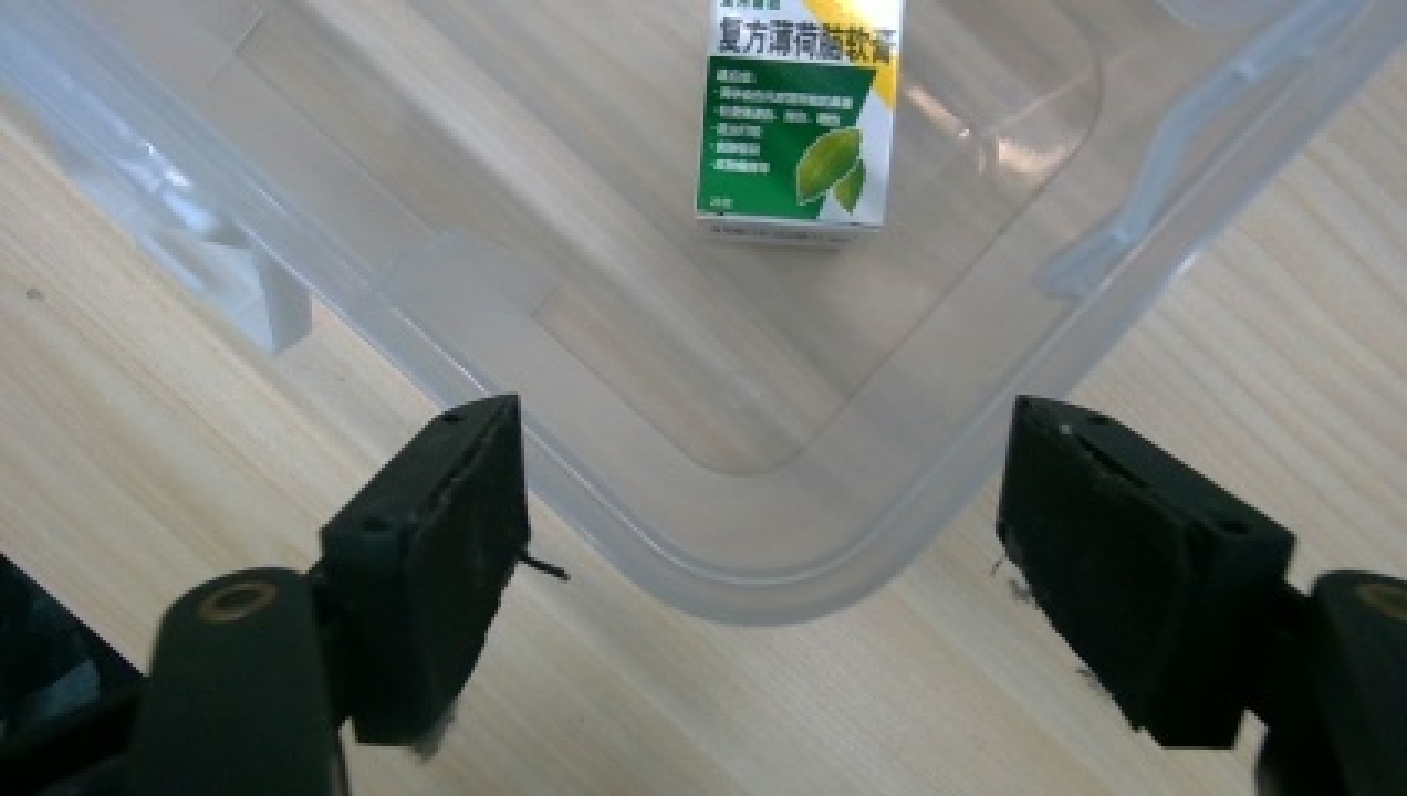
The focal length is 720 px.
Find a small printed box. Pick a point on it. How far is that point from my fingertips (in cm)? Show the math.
Where the fingertips would meet: at (759, 439), depth ~ 11.2 cm
Small printed box: at (804, 54), depth ~ 16.8 cm
Forward = object depth - fingertip depth = 16.8 - 11.2 = 5.6 cm
Right of the fingertips ~ 1.5 cm
Down from the fingertips ~ -8.7 cm
Total distance = sqrt(forward**2 + right**2 + down**2) = sqrt(5.6**2 + 1.5**2 + (-8.7)**2) = 10.5 cm
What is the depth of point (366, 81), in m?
0.219
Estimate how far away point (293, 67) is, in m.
0.219
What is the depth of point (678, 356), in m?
0.223
